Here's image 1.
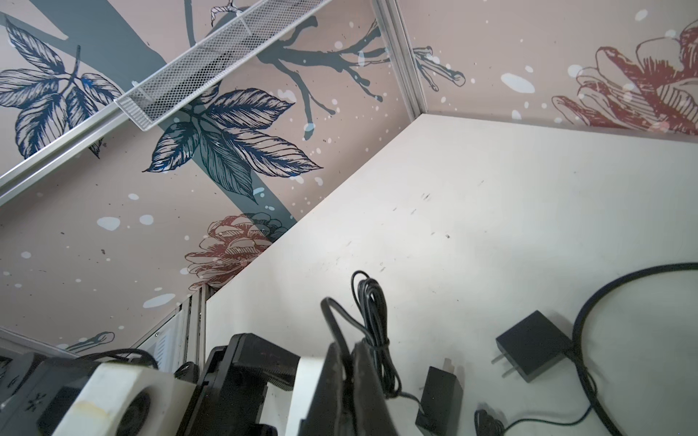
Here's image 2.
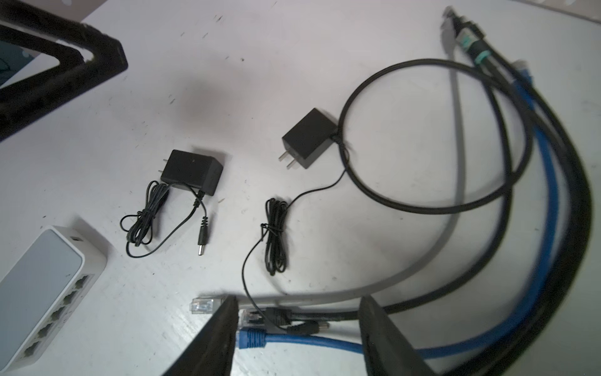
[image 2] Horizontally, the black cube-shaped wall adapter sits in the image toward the left.
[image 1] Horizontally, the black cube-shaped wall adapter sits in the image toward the right.
